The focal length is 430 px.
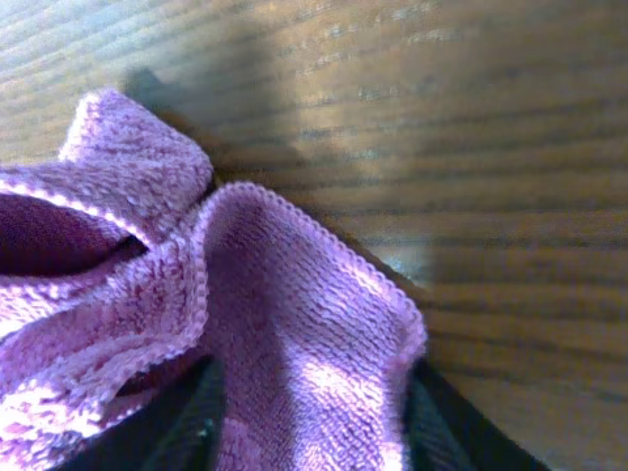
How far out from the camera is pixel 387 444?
3.62 inches

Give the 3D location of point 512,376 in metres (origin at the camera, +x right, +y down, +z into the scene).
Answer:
(0.039, 0.028, 0.084)

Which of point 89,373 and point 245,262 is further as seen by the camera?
point 245,262

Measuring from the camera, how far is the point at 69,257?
0.09 m

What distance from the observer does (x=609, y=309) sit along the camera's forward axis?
0.07m

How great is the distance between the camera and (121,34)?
0.13 meters

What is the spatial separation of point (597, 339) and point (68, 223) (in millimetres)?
100

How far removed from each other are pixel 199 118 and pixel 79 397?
2.95 inches

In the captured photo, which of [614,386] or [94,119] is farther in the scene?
[94,119]

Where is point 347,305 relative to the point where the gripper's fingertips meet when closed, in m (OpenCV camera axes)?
(0.008, -0.019, -0.001)

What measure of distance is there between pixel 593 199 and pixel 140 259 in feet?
0.28

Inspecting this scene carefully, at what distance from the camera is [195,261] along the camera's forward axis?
87 mm

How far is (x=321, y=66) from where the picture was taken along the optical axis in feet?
0.31

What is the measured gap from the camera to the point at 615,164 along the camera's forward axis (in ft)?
0.23

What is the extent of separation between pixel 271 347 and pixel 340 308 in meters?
0.02

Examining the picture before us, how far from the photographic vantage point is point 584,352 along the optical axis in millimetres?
77

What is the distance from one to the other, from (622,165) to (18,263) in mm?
112

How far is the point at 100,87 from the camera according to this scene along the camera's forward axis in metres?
0.13

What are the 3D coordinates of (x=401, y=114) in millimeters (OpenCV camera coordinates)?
(18, -25, 88)

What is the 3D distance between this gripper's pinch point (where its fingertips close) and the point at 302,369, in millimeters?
6

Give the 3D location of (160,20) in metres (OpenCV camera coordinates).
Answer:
(-0.043, -0.060, 0.117)

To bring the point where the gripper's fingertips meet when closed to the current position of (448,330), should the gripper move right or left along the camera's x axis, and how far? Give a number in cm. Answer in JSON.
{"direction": "right", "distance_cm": 2.9}

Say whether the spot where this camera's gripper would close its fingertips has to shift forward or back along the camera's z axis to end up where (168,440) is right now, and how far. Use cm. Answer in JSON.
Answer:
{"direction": "back", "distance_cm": 3.3}

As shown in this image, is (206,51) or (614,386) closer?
(614,386)
